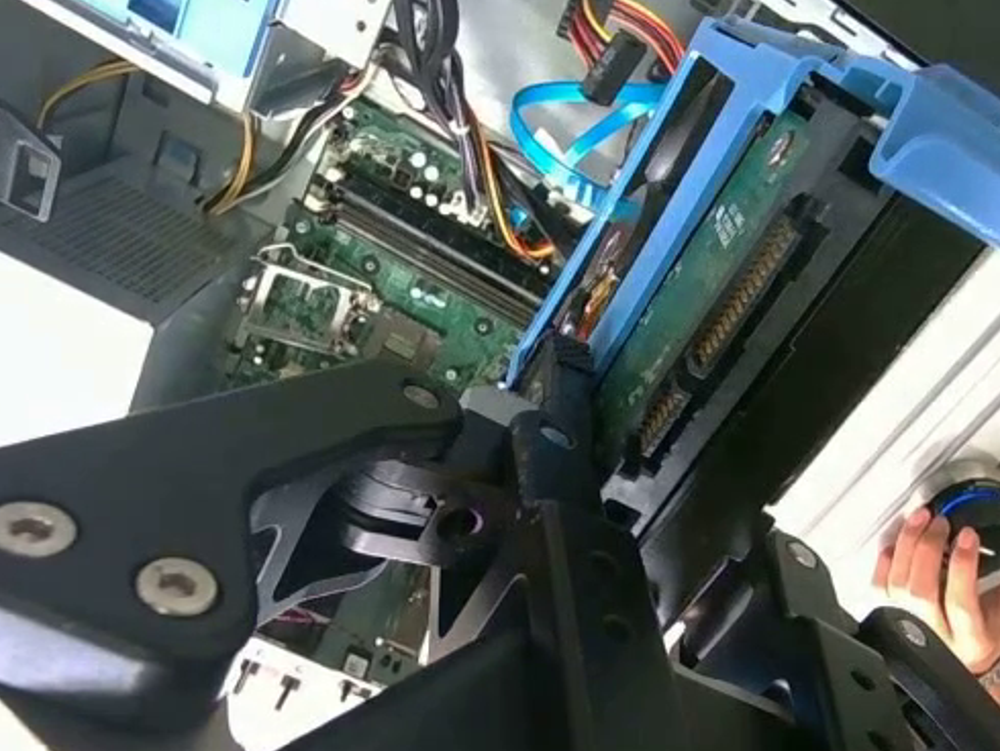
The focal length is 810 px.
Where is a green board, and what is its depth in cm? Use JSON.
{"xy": [727, 237], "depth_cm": 12.6}
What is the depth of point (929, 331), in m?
0.505
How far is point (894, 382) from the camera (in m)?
0.523
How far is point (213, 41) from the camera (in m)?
0.278
